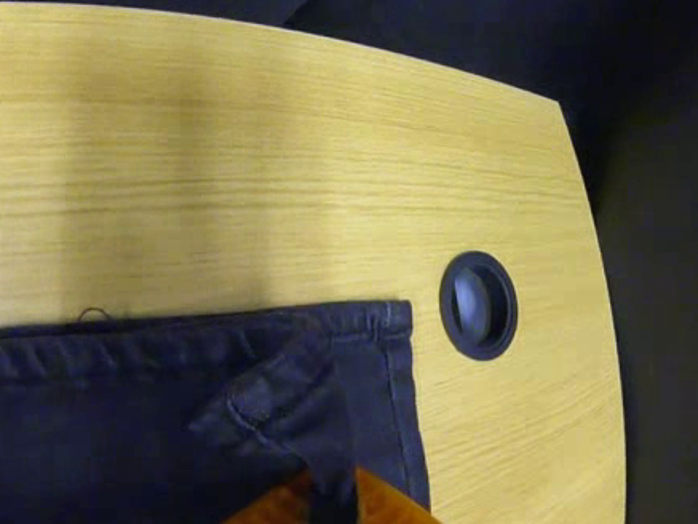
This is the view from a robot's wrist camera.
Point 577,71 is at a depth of 298 millimetres.
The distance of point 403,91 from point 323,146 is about 70 millimetres.
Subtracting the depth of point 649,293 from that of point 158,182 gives -93 millimetres.
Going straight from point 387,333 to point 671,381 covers 193 millimetres.
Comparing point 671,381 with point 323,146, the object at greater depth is point 671,381.
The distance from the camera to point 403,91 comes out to 260 millimetres.
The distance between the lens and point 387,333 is 209 millimetres.
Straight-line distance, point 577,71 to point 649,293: 171 millimetres.
